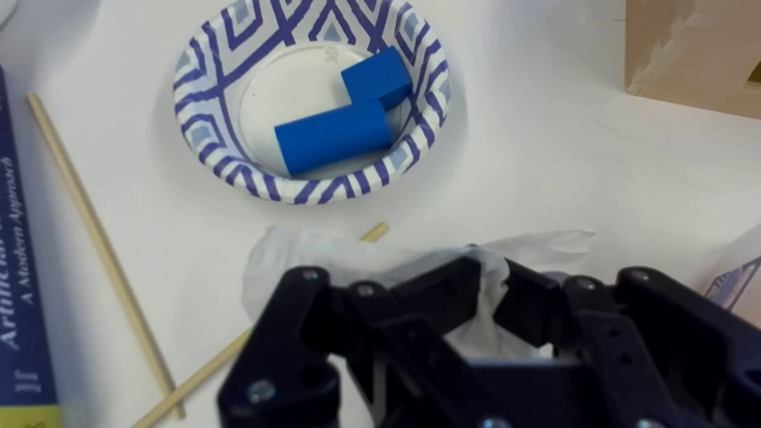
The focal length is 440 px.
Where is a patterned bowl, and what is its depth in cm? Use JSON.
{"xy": [276, 45], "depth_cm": 28.3}
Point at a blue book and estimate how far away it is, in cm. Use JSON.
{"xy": [19, 387], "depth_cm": 19.0}
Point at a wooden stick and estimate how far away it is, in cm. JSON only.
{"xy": [83, 203], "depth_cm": 24.8}
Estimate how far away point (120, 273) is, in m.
0.237
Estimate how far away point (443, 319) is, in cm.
10.3
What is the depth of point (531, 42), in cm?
29.9
